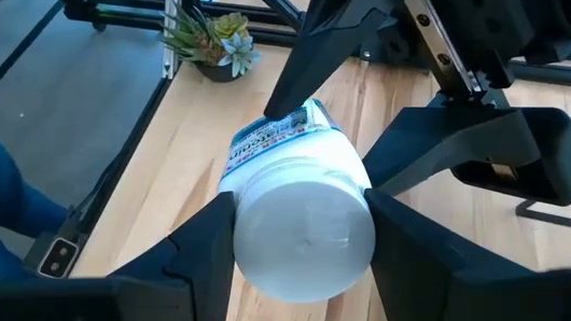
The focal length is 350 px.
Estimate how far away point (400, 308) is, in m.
0.078
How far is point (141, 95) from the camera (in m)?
1.636
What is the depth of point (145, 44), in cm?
181.3
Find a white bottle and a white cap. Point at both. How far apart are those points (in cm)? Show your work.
White bottle: pixel (295, 177), depth ≈ 9.3 cm
White cap: pixel (305, 231), depth ≈ 9.4 cm
Difference in the image plane ≈ 1.5 cm
Depth difference = 9.4 − 9.3 = 0.1 cm
Straight-line distance = √(difference in the image plane² + depth difference²) = √(1.5² + 0.1²) = 1.5 cm
